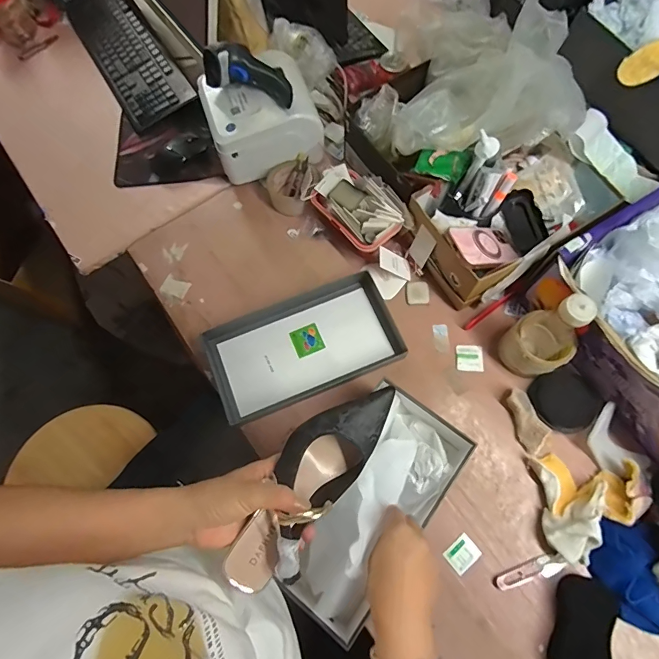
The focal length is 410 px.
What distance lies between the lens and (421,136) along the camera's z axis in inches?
26.64

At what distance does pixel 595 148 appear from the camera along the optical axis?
65.8cm

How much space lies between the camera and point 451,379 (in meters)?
0.68

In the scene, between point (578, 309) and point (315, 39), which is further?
point (315, 39)

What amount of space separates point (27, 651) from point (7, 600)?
0.122 ft

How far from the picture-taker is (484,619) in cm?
56.0

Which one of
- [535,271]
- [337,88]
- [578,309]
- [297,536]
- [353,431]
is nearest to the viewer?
[297,536]

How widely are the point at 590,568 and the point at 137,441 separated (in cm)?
73.1

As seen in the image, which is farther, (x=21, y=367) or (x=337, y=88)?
(x=21, y=367)

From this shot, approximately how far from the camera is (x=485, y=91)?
64.6 centimetres

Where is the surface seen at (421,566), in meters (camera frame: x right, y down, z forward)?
(0.090, 0.230, 0.401)

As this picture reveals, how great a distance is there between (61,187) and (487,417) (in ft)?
3.09

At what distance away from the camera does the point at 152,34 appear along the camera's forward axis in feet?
3.07

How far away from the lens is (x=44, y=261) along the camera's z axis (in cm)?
109.2

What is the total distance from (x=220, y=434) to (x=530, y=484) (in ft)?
1.58

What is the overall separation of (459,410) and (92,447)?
2.054 feet

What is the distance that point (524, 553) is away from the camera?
0.59 meters

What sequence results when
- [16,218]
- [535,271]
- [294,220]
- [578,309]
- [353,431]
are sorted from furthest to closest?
[16,218]
[294,220]
[535,271]
[578,309]
[353,431]

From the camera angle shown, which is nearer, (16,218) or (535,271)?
(535,271)

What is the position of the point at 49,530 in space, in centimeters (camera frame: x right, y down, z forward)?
(-22.6, 16.1, 33.3)

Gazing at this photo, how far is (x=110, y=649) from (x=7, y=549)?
0.15 m

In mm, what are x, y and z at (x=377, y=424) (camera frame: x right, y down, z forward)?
(52, 103, 448)

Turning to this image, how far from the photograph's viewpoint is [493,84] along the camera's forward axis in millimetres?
636
